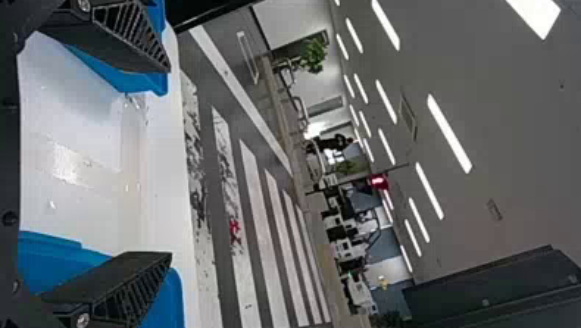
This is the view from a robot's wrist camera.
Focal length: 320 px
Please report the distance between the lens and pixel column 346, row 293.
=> 862.9 centimeters.
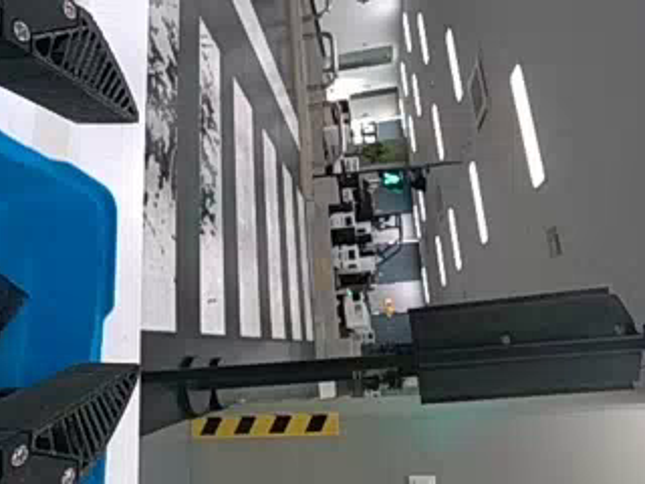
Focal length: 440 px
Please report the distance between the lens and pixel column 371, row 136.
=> 839.6 centimeters.
